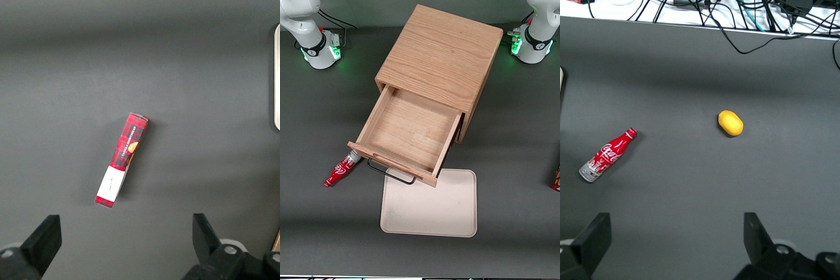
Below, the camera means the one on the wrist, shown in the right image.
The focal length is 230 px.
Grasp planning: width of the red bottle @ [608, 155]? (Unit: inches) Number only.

2.1

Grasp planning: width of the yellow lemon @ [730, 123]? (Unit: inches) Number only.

2.3

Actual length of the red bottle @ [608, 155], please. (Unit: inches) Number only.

7.6

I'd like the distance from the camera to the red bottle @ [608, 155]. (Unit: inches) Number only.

24.7

